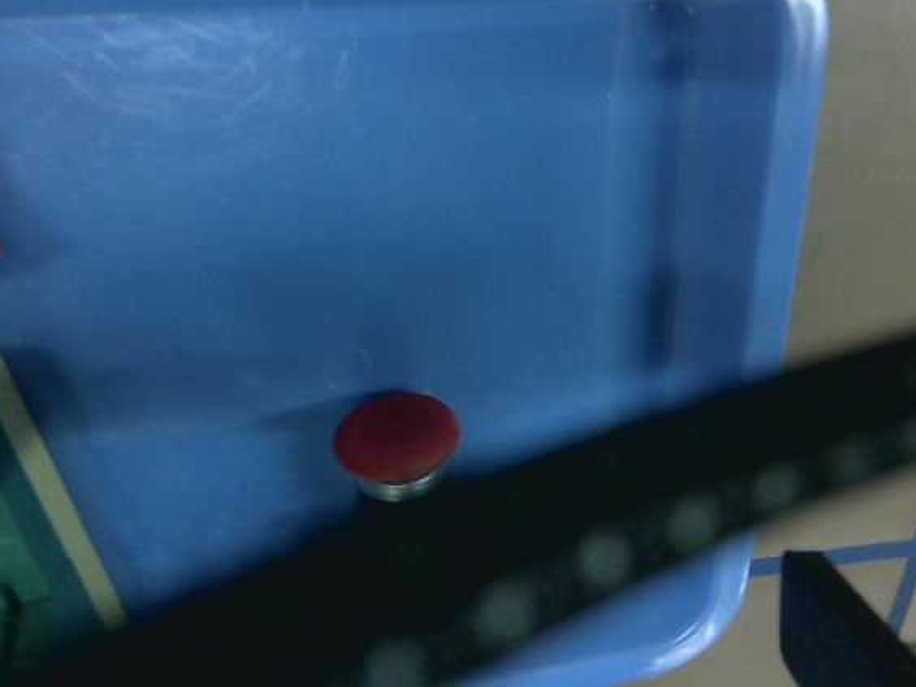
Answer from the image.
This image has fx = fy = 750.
breadth of the red cap seen at (395, 439) (centimetres): 3.6
the red cap seen at (395, 439) observed depth (centimetres): 21.7
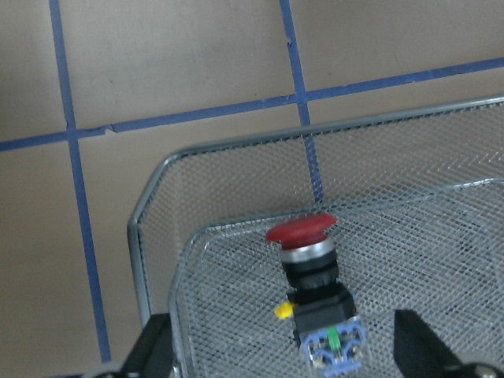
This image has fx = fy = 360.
the red cap seen at (303, 231) observed depth (centimetres): 23.0
